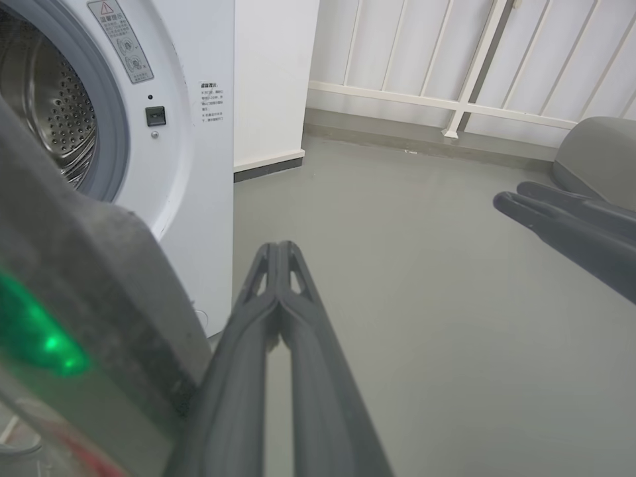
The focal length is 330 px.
What's the depth of the spot at pixel (x=246, y=158) in this frame in centimetres? Round it. Answer in JSON.
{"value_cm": 114}
Pick the farther one: the spot at pixel (x=199, y=22) or the spot at pixel (x=334, y=258). Answer in JSON.
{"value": "spot at pixel (x=334, y=258)"}
Tell me how far into the scene the spot at pixel (x=485, y=319) sits, measured from the camera. [centimetres] Round it. Answer in JSON.
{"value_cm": 85}
Estimate depth: the spot at pixel (x=583, y=185). [centimetres] Round it. Answer in JSON.
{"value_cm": 136}
